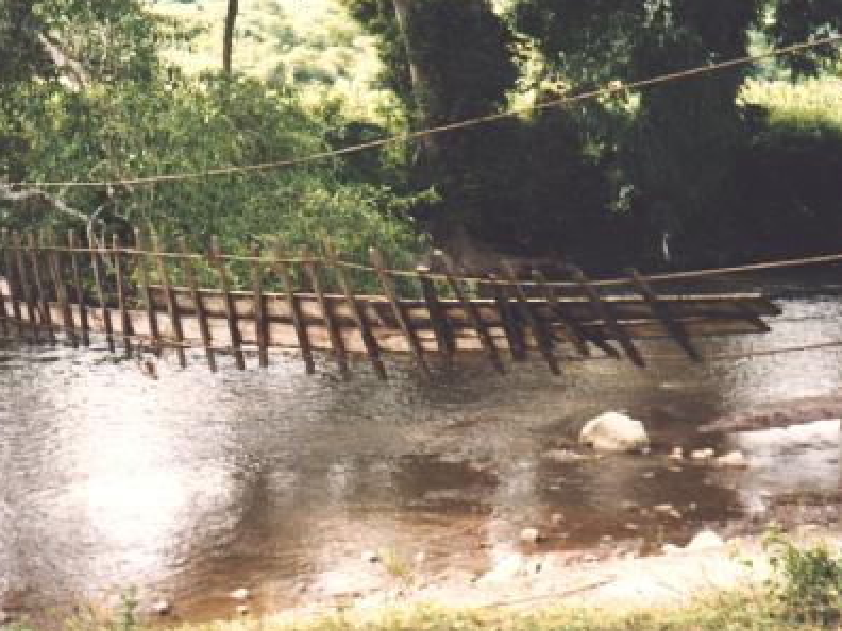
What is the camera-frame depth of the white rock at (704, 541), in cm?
677.1
